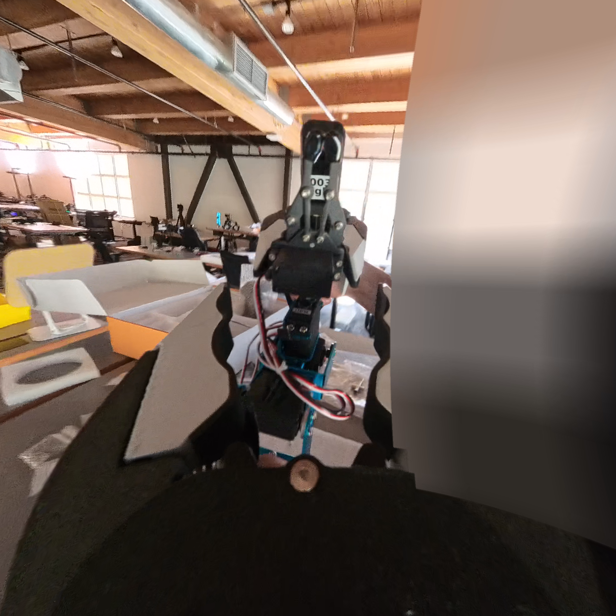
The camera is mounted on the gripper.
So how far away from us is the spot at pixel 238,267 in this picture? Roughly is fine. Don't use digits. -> Two hundred fifty-five centimetres.
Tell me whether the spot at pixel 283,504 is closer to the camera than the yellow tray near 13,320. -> Yes.
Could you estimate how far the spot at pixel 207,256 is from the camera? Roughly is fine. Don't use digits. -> Three hundred fourteen centimetres.
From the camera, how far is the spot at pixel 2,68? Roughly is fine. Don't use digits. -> Two hundred seventy-nine centimetres.
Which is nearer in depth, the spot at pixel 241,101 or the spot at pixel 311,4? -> The spot at pixel 311,4.
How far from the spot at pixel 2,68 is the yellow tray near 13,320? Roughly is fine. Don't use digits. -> Three hundred sixty-six centimetres.
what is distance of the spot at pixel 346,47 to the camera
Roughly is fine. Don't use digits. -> Two hundred ninety-three centimetres.
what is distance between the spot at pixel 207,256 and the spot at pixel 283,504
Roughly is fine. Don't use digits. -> Three hundred thirty-nine centimetres.
